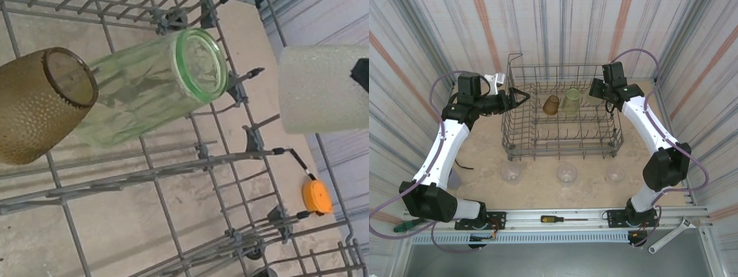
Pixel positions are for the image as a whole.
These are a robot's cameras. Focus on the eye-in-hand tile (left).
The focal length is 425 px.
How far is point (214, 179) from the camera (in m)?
0.541
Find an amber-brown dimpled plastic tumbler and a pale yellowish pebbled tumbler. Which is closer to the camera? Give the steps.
Amber-brown dimpled plastic tumbler: at (26, 106), depth: about 29.1 cm
Pale yellowish pebbled tumbler: at (336, 89), depth: about 34.7 cm
Depths: 29.1 < 34.7
Answer: amber-brown dimpled plastic tumbler
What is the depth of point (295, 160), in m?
0.756
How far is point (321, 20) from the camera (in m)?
0.830
